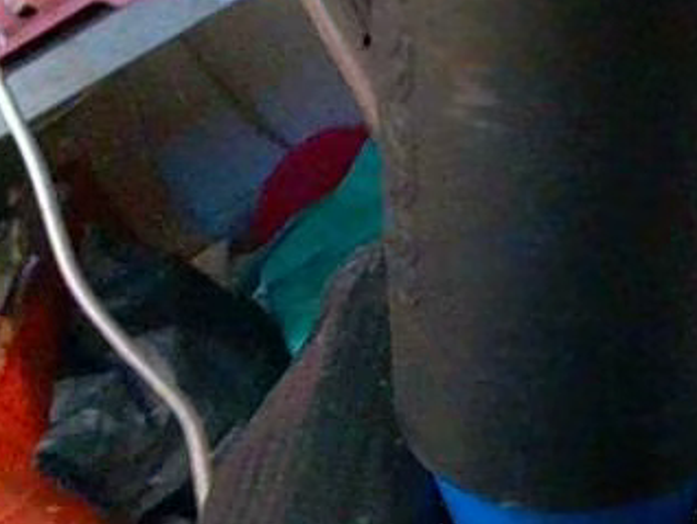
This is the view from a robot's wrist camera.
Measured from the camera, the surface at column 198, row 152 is 34 in away.
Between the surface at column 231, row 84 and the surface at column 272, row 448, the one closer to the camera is the surface at column 272, row 448.
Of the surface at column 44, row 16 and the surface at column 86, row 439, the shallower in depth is the surface at column 44, row 16.
